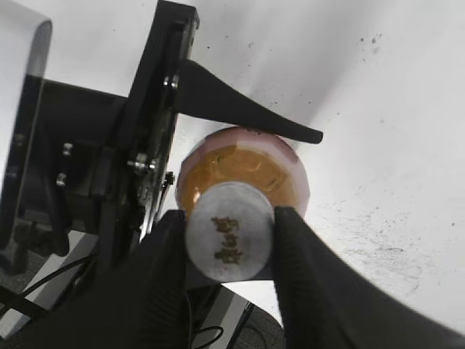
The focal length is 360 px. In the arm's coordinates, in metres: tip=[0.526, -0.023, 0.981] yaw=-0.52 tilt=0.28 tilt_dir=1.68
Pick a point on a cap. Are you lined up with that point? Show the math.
Cap: pixel (229, 231)
Going straight down, the gripper lands at: (230, 235)
Gap right in the image ~ 0.001 m
Gap up in the image ~ 0.006 m
Image right, in the arm's axes = (cos(yaw), sin(yaw)) = (cos(-0.52), sin(-0.52)) = (0.868, -0.497)
Image up, in the arm's axes = (-sin(yaw), cos(yaw)) = (0.497, 0.868)
Move = gap right * image right + gap up * image up = 0.001 * (0.868, -0.497) + 0.006 * (0.497, 0.868) = (0.004, 0.005) m
Target = tip + move = (0.526, -0.023) + (0.004, 0.005) = (0.530, -0.018) m
Distance to move = sqrt(0.004**2 + 0.005**2) = 0.006 m
Lined up (within 0.02 m)? 0.006 < 0.02, so yes
